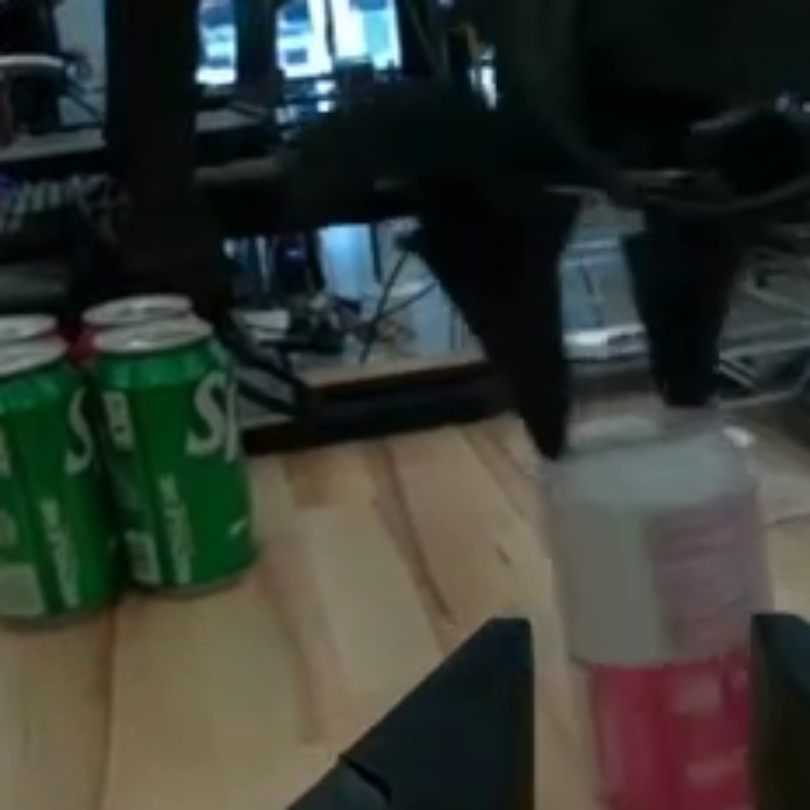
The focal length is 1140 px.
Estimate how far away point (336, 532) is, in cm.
60.2
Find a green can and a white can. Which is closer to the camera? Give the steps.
Green can: pixel (19, 438), depth ≈ 48.7 cm
White can: pixel (654, 490), depth ≈ 31.6 cm
Comparison: 31.6 < 48.7
Answer: white can
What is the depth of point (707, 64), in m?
0.302
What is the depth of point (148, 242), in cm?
65.1
